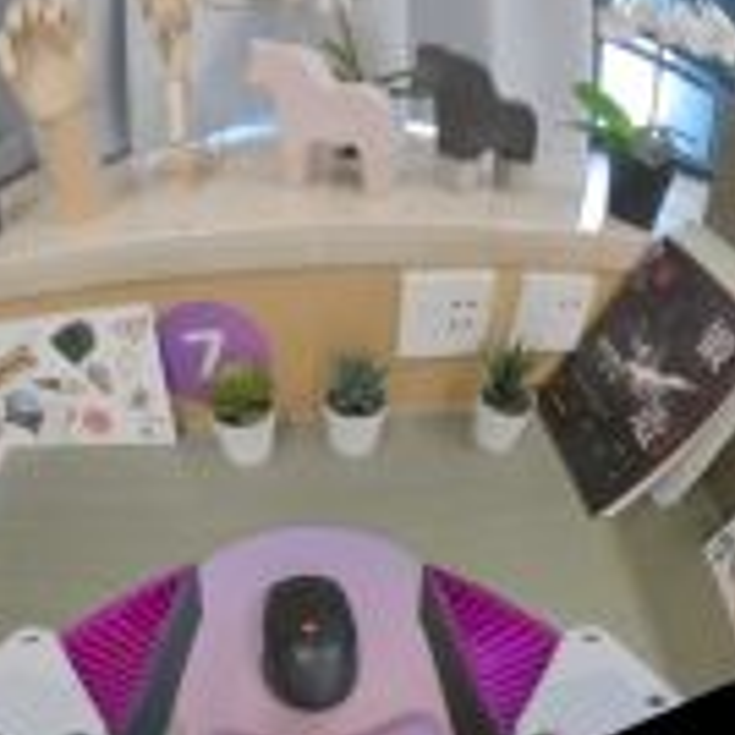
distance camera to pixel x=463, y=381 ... 50.9cm
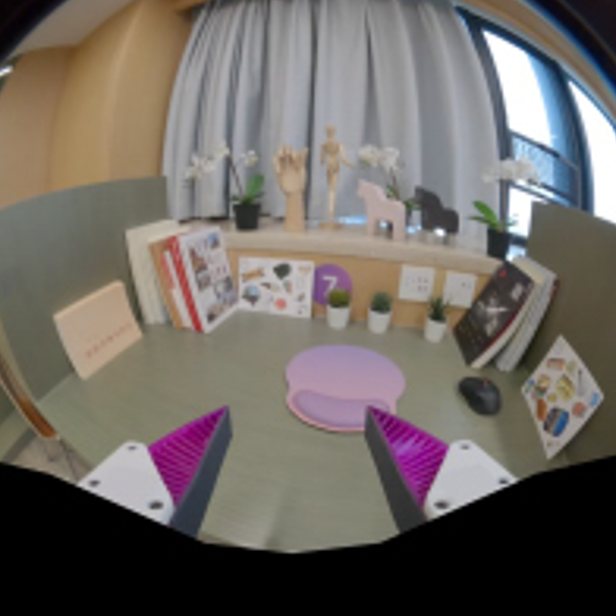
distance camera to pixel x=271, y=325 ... 70.0cm
